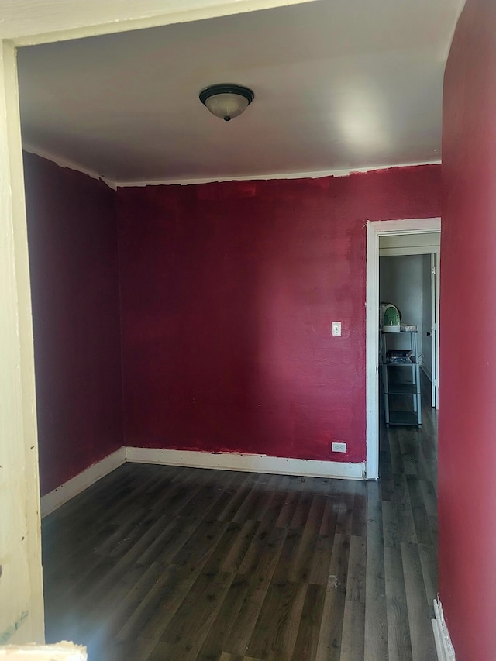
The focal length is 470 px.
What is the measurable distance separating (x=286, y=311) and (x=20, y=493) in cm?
289

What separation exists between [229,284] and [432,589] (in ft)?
8.00

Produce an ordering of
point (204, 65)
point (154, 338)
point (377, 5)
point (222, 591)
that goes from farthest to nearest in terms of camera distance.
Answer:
point (154, 338)
point (222, 591)
point (204, 65)
point (377, 5)

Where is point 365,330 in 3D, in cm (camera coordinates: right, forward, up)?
(88, 350, 0)

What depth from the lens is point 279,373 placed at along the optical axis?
3.69 m

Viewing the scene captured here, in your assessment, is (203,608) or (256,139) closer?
(203,608)

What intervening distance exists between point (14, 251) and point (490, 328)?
1.02m

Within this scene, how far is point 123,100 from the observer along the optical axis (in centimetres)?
216

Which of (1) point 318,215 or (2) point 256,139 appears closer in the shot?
(2) point 256,139

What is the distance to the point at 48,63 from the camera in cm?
180

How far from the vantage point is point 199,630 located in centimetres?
199

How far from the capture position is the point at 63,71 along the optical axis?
1.87m

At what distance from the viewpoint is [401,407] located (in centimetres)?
575

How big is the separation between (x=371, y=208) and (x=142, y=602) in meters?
2.86

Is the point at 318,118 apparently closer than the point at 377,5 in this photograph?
No

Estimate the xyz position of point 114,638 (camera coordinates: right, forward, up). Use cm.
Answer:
(-56, 195, -128)

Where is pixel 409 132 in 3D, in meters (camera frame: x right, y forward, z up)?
(0.91, 2.62, 1.12)

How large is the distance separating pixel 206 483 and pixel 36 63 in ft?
9.46

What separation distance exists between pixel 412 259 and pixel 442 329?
21.9ft

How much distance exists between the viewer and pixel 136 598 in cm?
221

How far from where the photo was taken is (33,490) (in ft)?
3.03

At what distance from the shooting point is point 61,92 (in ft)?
6.82

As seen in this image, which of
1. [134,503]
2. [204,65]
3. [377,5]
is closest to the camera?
[377,5]
